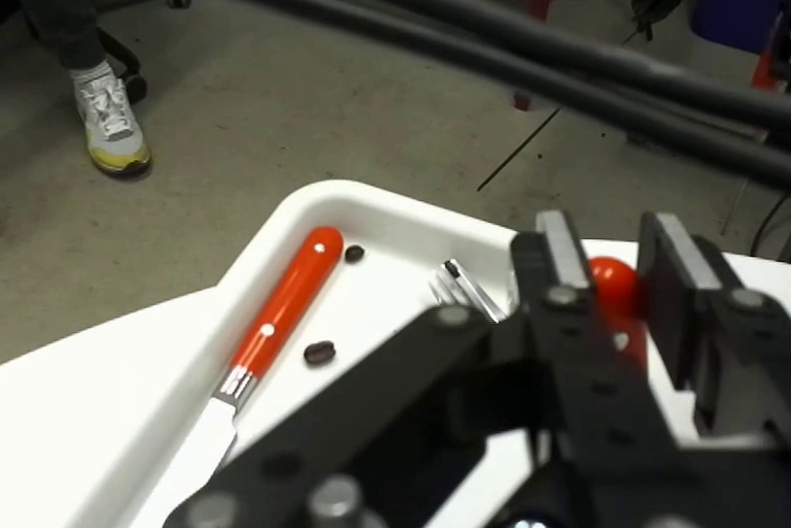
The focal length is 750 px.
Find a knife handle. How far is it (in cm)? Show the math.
Pixel: (313, 262)
Edge pixels: (224, 399), (335, 229)
Span in the image = √((335 - 224)² + (399 - 229)²) = 203 px
Actual span ≈ 9.5 cm
Depth = focal length × actual span / span in the image = 750 × 9.5 / 203 = 35.1 cm
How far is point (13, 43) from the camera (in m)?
1.818
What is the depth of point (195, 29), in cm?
192.7
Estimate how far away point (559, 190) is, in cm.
155.0
